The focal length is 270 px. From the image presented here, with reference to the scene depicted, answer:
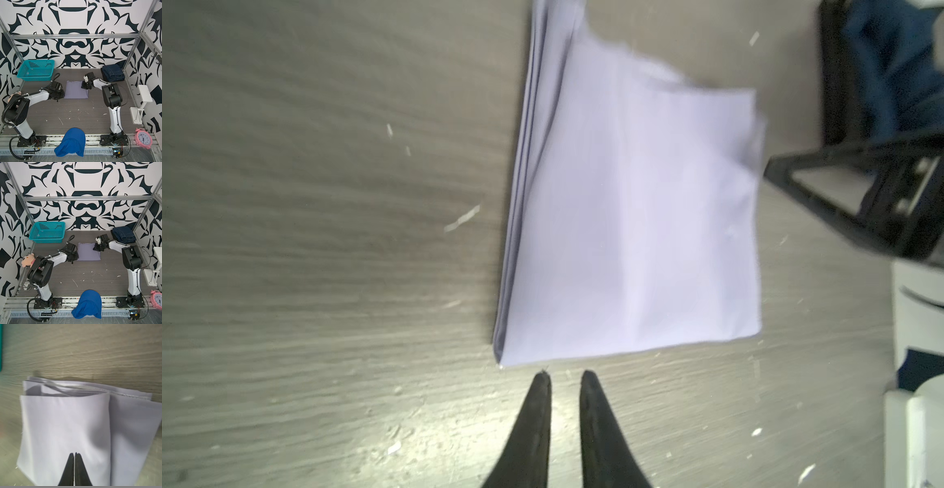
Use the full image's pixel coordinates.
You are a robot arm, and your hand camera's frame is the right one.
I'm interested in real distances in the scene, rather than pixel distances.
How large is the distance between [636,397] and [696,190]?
0.519 feet

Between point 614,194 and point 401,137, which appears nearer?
point 401,137

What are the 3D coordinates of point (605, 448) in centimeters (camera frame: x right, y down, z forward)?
(1.0, 4.6, 6.2)

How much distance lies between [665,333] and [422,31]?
0.819 feet

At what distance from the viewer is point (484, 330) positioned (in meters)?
0.163

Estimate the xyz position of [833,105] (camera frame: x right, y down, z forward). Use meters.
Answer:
(0.352, -0.156, 0.355)

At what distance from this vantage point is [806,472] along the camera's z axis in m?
0.311

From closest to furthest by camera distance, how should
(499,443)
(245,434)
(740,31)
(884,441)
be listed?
(245,434), (499,443), (740,31), (884,441)

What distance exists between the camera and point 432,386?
0.150 m

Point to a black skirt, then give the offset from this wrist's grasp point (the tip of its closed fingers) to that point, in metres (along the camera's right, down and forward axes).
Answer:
(832, 71), offset (0.355, -0.249, 0.264)

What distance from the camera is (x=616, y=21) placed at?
214 millimetres

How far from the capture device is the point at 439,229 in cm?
15.5

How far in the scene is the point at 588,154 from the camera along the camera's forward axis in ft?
0.600

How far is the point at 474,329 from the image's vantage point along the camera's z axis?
0.528 feet

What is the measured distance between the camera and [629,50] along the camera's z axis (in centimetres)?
21.5

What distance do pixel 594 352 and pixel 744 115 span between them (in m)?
0.244

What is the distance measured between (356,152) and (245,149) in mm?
41

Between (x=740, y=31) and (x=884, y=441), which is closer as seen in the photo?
(x=740, y=31)
